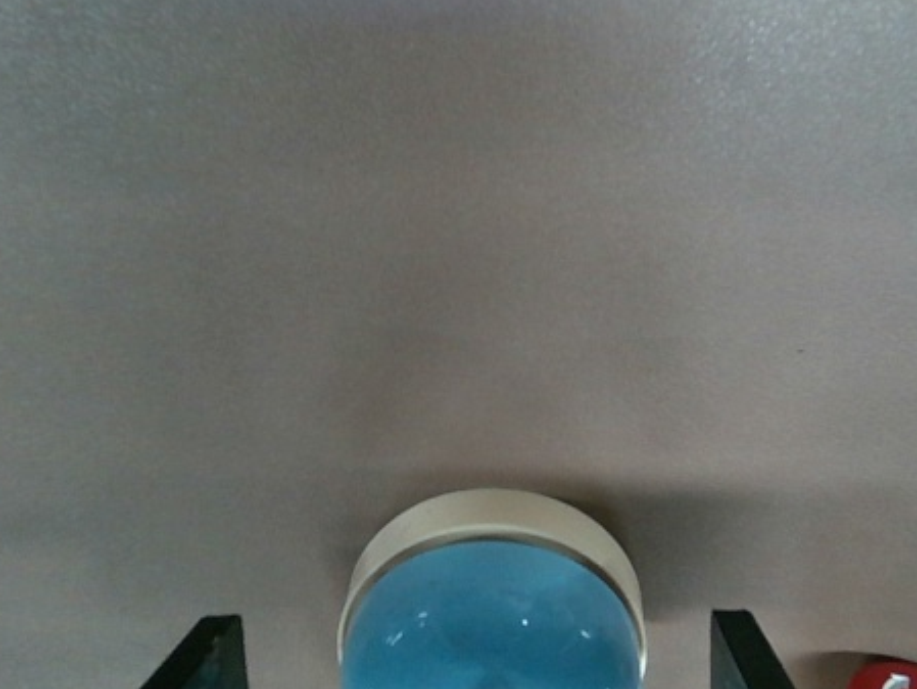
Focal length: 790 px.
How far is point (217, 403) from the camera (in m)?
0.156
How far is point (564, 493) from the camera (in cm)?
16.3
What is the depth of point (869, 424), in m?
0.156
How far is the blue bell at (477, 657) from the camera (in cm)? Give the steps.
Actual size ~ 5.7 cm
Endpoints: (338, 657), (646, 657)
Size in the image = 646 - 338 = 308 px
Depth = focal length * actual size / size in the image = 790 * 5.7 / 308 = 14.6 cm
